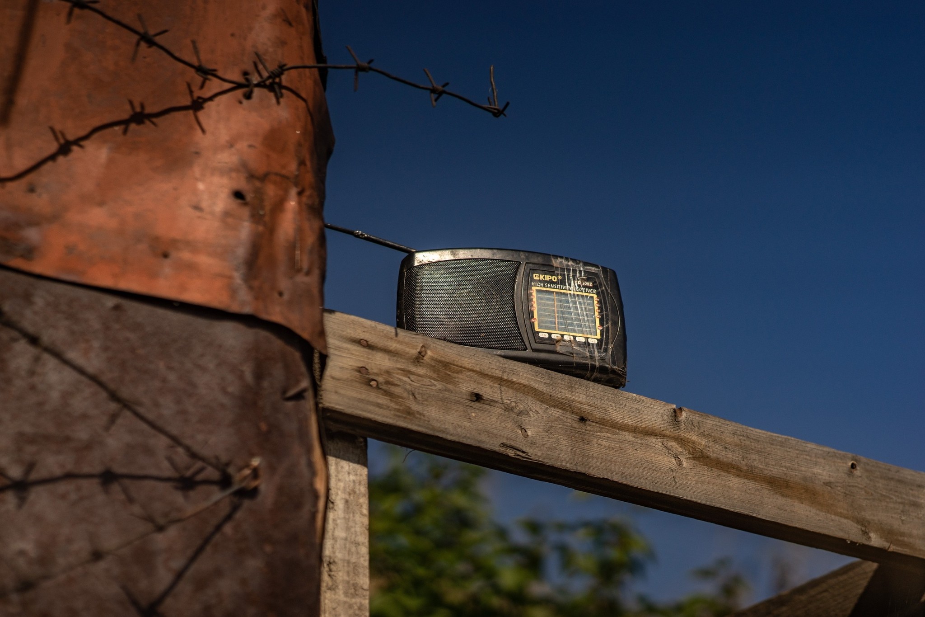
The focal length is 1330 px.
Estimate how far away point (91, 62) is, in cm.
92.4
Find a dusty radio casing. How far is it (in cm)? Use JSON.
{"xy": [519, 308], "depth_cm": 113.7}
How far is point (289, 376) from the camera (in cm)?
91.7
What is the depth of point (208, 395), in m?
0.885
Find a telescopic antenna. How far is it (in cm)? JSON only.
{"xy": [370, 237], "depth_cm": 117.1}
